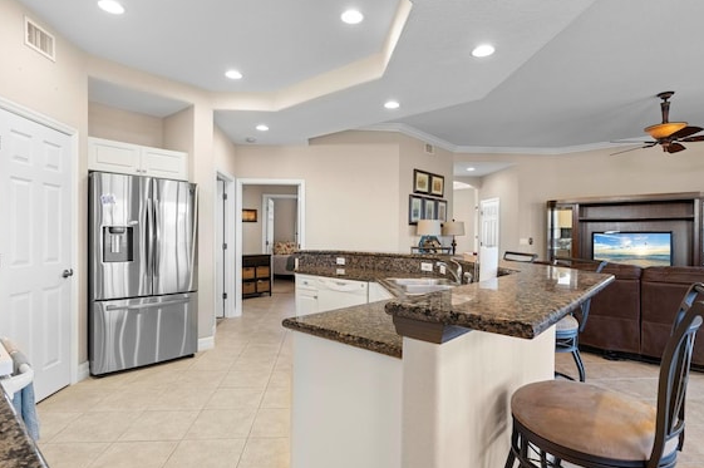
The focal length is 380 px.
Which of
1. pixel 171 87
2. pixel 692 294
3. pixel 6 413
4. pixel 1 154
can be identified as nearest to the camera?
pixel 6 413

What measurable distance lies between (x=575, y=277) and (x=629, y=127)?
200 inches

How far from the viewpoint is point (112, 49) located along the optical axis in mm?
3020

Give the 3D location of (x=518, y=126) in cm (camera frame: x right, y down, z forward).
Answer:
(234, -151, 543)

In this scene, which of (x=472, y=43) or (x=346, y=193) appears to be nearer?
(x=472, y=43)

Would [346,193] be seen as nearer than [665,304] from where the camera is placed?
No

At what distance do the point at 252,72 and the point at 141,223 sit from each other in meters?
1.64

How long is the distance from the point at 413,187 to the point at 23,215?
436 cm

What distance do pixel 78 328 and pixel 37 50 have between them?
6.61 ft

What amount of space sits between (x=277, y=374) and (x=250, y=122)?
2721mm

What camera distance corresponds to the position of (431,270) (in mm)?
3451

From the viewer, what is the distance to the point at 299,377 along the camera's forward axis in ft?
4.63

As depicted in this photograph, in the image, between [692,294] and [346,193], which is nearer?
[692,294]

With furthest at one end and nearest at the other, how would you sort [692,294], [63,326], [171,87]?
[171,87], [63,326], [692,294]

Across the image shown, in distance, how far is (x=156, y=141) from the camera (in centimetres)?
416

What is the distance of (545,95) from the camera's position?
424cm

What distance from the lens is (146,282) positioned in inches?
129

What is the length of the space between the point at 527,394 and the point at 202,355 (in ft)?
10.6

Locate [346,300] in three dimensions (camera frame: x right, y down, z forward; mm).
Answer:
(-47, 618, 3547)

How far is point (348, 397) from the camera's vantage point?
1274mm

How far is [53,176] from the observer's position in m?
2.75

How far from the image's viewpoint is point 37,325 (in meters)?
2.64

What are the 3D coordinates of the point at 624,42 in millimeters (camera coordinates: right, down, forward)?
(2098, -1478, 2994)
